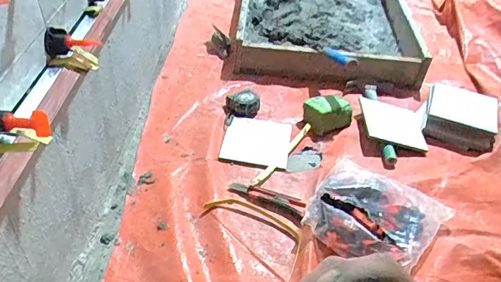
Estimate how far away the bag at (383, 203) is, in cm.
82.0
